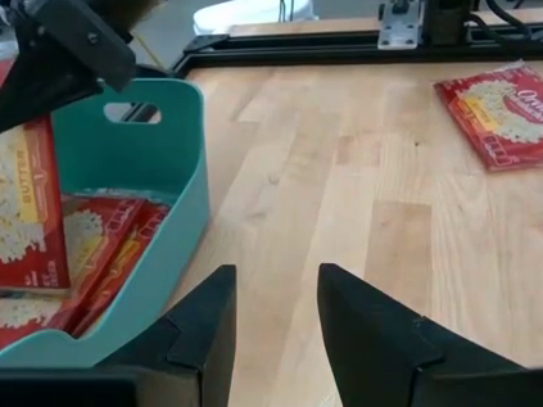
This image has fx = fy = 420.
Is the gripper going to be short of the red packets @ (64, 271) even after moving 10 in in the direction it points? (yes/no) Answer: No
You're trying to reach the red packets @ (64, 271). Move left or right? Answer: Left
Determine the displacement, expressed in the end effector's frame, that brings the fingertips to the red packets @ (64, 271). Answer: 5.5 in to the left, then 3.4 in down, then 6.9 in forward
